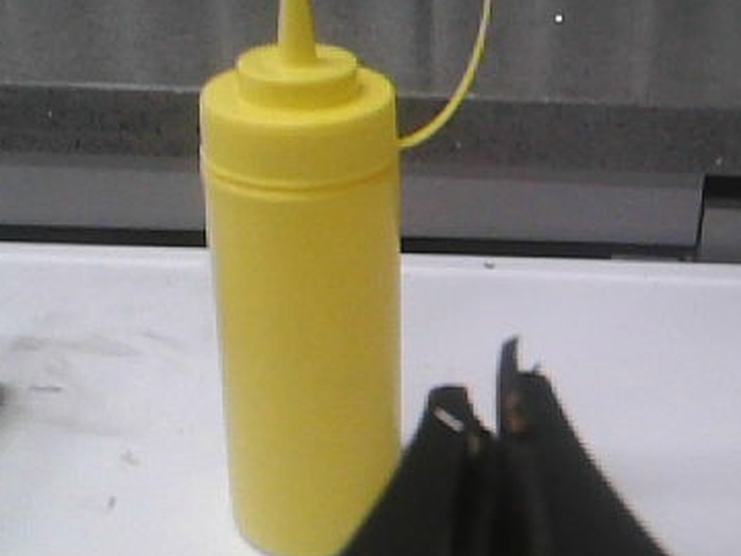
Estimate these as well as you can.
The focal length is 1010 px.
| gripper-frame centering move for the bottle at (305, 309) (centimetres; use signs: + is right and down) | -6, 8 |
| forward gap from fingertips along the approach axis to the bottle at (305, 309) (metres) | 0.18 |
